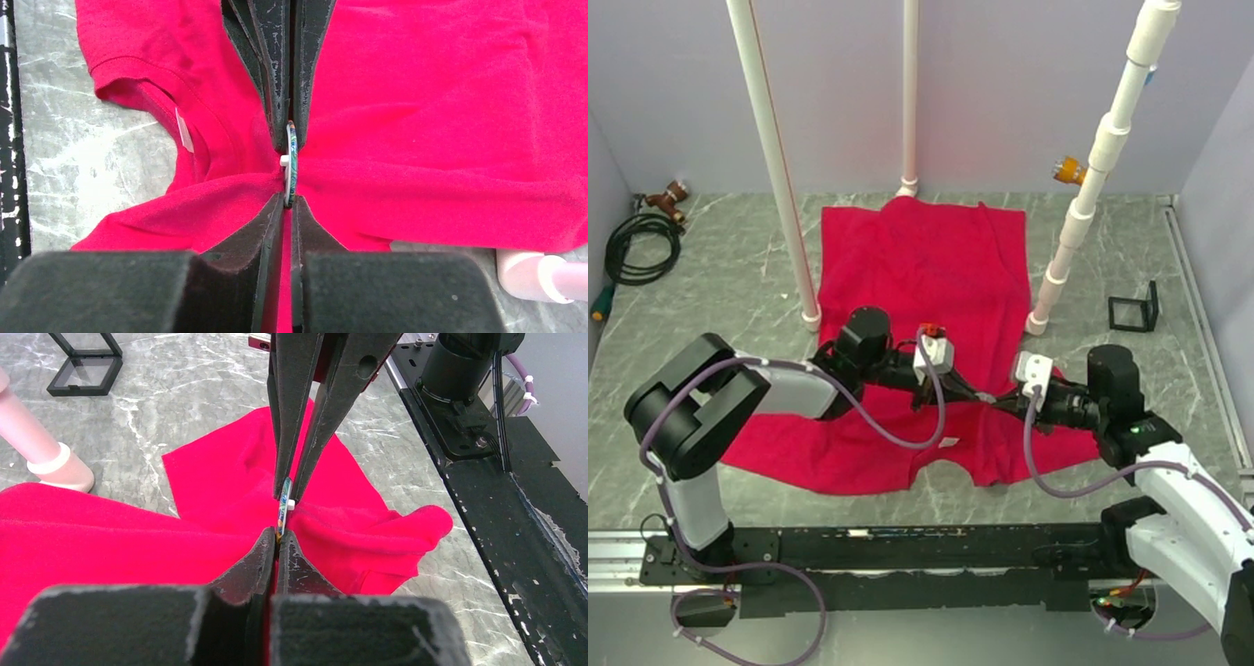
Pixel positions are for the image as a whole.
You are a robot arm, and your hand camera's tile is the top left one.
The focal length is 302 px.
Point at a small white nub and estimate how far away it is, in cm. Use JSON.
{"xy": [284, 161], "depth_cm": 13.7}
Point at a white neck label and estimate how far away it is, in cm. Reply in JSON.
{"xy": [182, 129], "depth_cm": 21.9}
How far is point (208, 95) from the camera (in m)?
0.255
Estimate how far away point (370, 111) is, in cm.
27.6
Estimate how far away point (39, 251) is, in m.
0.204
